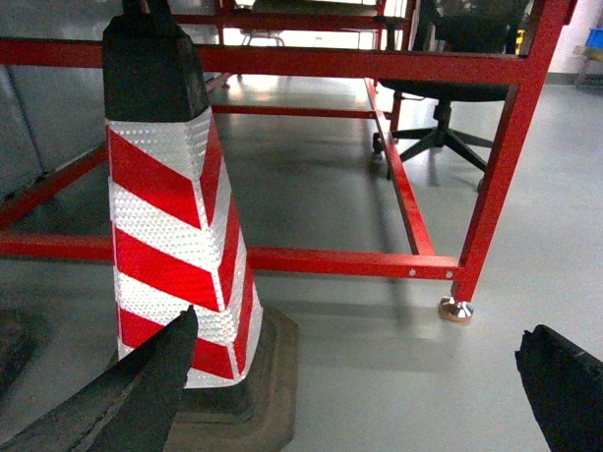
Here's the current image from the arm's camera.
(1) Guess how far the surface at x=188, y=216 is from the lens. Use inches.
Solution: about 20.0 inches
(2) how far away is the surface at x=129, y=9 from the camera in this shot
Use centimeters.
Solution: about 44.4 centimeters
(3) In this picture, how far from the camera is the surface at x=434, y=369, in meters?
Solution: about 0.783 meters
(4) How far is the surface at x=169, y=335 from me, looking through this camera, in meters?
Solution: about 0.094 meters
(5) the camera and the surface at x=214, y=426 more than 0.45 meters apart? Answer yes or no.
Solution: yes
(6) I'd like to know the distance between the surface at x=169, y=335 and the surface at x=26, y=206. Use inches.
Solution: about 49.2 inches
